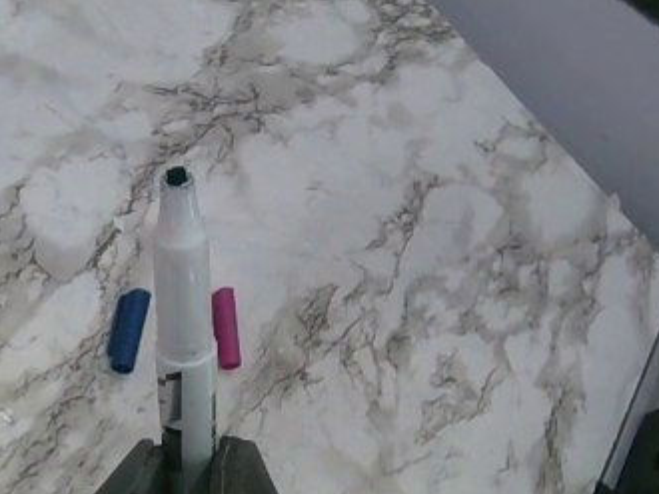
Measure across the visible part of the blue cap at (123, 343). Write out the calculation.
True size ≈ 4.2 cm
Edge pixels: (116, 373), (136, 289)
Apparent size = √((136 − 116)² + (373 − 289)²) = 86 px
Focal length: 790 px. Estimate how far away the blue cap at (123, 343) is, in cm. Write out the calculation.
Distance from the camera = focal length × true size / apparent size = 790 × 4.2 / 86 = 38.6 cm
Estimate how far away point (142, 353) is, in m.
0.374
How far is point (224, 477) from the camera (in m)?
0.122
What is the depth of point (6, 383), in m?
0.337
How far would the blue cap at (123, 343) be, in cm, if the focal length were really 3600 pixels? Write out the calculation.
Distance from the camera = focal length × true size / apparent size = 3600 × 4.2 / 86 = 175.8 cm
